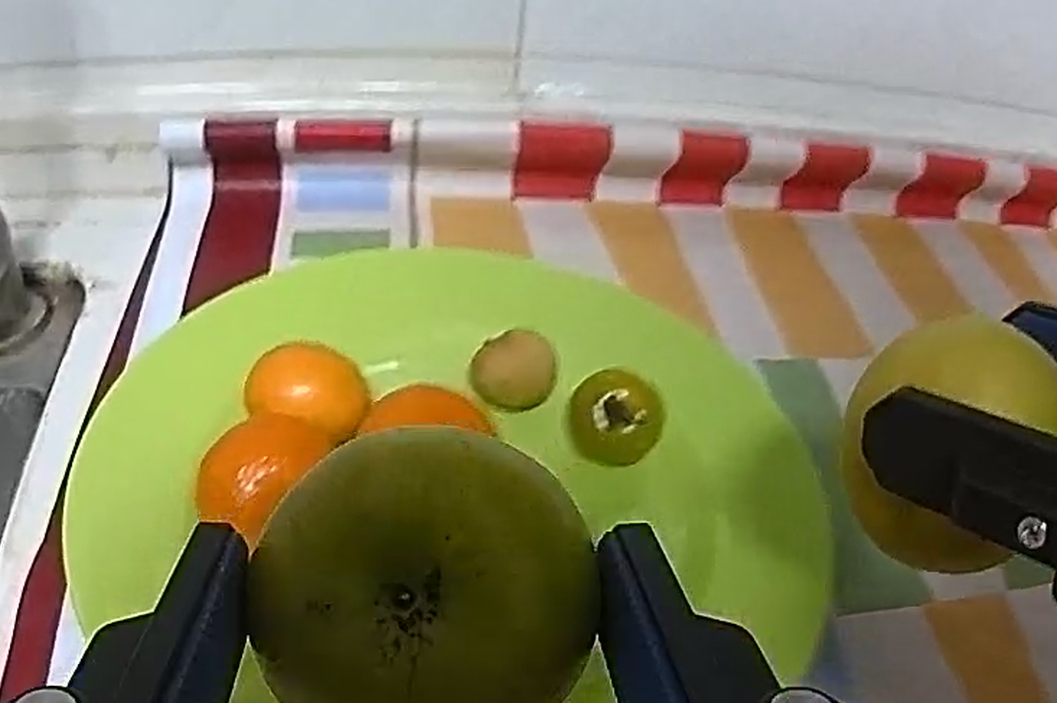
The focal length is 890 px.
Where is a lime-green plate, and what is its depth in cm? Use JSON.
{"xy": [731, 493], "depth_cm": 25.4}
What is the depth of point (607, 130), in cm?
37.8
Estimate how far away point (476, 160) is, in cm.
38.9
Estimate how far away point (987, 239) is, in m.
0.40
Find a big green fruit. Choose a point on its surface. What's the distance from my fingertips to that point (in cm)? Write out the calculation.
Where the fingertips would meet: at (419, 549), depth: about 13.1 cm
Big green fruit: at (418, 584), depth: about 10.6 cm
Forward = object depth - fingertip depth = 10.6 - 13.1 = -2.5 cm
Right of the fingertips: about 0.0 cm
Down from the fingertips: about -0.2 cm
Straight-line distance = sqrt(forward^2 + right^2 + down^2) = sqrt((-2.5)^2 + 0.0^2 + (-0.2)^2) = 2.5 cm
